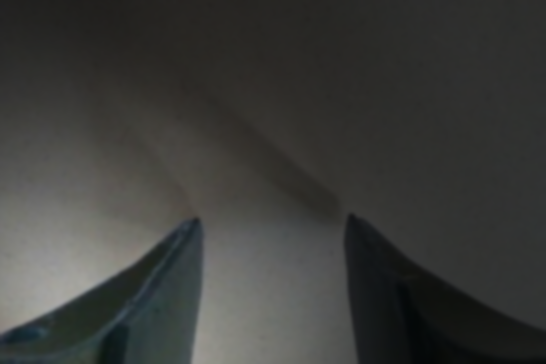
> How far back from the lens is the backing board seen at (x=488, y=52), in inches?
5.6 inches
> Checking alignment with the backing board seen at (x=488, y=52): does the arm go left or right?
right
